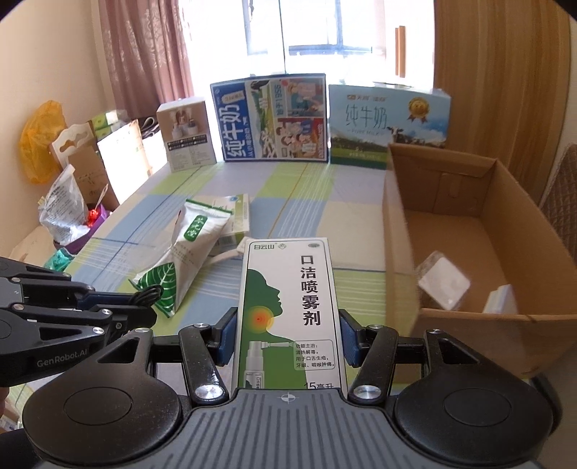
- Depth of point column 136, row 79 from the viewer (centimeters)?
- 138.6 cm.
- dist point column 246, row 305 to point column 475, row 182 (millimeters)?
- 460 mm.
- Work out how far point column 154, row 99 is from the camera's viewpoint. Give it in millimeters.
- 1450 mm.
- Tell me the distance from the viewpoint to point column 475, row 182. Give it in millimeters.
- 386 mm.
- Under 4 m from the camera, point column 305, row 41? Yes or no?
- Yes.
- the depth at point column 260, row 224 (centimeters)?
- 47.2 cm.
